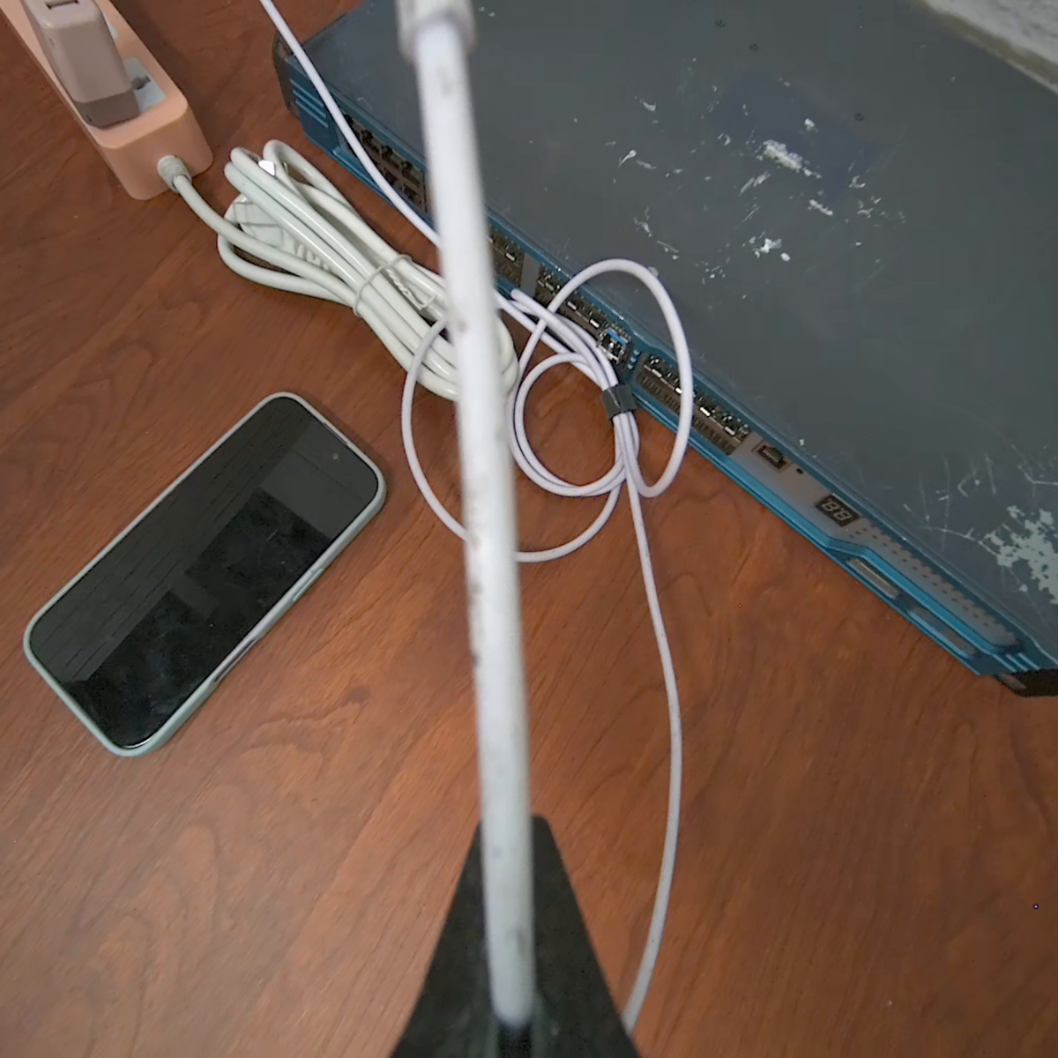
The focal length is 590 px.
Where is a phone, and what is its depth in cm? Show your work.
Pixel: (142, 633)
Edges: (145, 510), (266, 631)
Apparent span = √((266 - 145)² + (631 - 510)²) = 171 px
True span ≈ 7.5 cm
Depth = focal length × true span / apparent span = 590 × 7.5 / 171 = 25.9 cm
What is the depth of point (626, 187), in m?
0.298
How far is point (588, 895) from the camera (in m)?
0.239
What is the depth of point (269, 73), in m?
0.358
